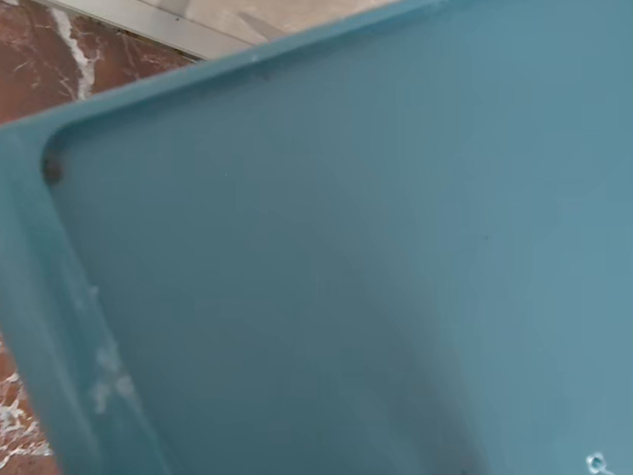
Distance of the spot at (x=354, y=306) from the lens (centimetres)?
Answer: Somewhere near 9.3 centimetres.
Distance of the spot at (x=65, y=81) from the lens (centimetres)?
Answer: Somewhere near 28.4 centimetres.
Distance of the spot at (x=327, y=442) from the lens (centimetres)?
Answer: Somewhere near 8.6 centimetres.
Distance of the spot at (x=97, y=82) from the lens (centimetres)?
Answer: Somewhere near 29.3 centimetres.
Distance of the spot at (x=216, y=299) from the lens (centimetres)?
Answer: Somewhere near 8.0 centimetres.
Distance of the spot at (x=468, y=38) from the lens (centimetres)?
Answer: Somewhere near 11.6 centimetres.
